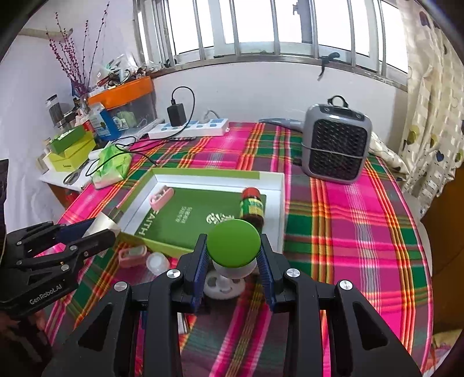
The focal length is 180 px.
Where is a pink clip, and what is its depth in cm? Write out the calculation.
Position in the image: (165, 194)
Opposite edges: (151, 207), (171, 187)
Size in pixels = √((171 - 151)² + (207 - 187)²) = 28 px
True size ≈ 4.6 cm
Distance = focal length × true size / size in pixels = 180 × 4.6 / 28 = 29.6 cm
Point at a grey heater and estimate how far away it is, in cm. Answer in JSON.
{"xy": [335, 132], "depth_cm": 22.6}
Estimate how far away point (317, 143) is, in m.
0.250
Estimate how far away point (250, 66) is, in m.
0.504
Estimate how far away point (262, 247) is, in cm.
10.3
